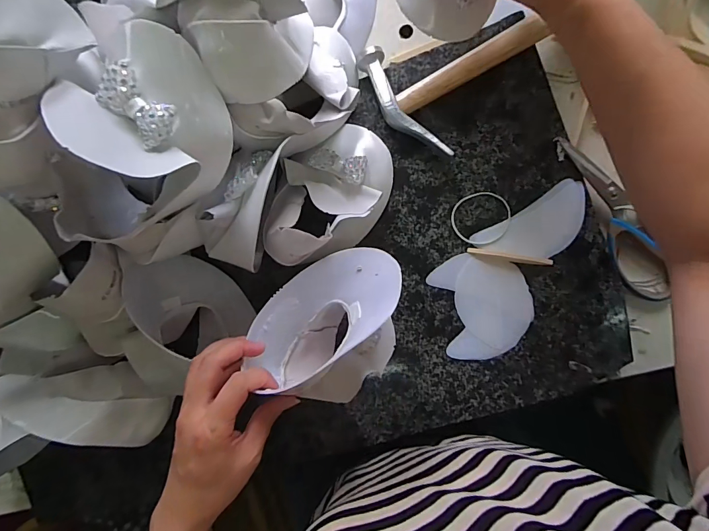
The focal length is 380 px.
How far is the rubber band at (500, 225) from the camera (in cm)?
39.6
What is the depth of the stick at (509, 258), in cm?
39.3
